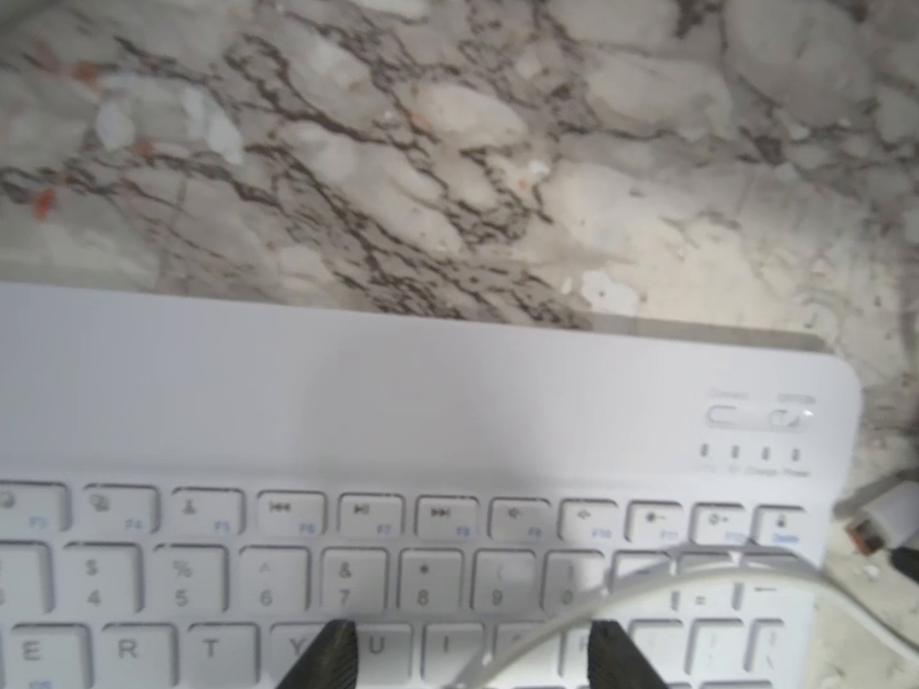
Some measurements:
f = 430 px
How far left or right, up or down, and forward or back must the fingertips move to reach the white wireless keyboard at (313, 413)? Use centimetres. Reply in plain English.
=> To touch the white wireless keyboard at (313, 413), the robot must shift its gripper 3.3cm left, 4.2cm up and 1.9cm forward.
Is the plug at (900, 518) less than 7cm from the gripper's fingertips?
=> No.
